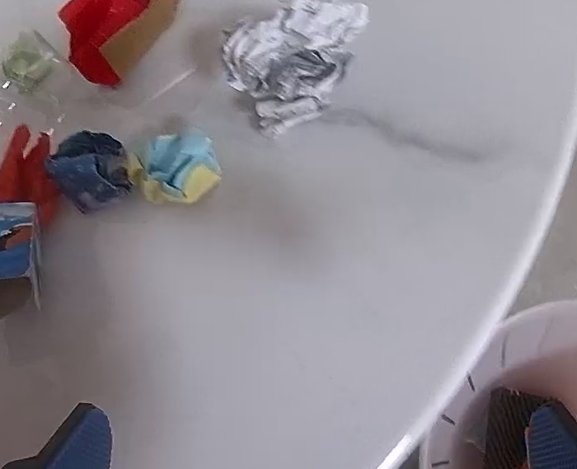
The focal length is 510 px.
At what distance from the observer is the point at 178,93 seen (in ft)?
0.937

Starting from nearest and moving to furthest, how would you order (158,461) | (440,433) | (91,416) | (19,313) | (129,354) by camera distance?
(91,416) < (158,461) < (129,354) < (19,313) < (440,433)

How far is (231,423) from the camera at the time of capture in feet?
0.655

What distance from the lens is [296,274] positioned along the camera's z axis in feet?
0.715

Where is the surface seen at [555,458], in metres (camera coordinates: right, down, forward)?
(0.053, 0.044, 0.084)

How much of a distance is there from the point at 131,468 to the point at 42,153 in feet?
0.562

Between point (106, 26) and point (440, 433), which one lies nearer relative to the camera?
point (106, 26)

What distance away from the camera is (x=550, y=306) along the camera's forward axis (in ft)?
1.252

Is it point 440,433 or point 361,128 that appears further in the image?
point 440,433

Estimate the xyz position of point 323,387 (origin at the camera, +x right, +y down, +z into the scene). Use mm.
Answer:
(14, 61, 195)

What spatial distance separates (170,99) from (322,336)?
6.60 inches

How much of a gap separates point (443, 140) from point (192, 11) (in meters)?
0.197

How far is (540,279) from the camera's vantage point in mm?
902

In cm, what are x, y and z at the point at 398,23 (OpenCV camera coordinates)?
(5.9, -11.8, 26.1)

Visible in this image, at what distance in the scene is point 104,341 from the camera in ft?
0.766

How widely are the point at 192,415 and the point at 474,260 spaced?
0.443 feet

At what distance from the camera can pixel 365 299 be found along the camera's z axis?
0.205 metres

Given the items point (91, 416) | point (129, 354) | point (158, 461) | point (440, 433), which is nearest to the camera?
point (91, 416)

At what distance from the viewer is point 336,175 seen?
23.2 cm

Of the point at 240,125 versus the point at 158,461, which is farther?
the point at 240,125

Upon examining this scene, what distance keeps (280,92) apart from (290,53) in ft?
0.062

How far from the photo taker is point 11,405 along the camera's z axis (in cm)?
23.6

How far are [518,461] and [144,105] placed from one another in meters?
0.525
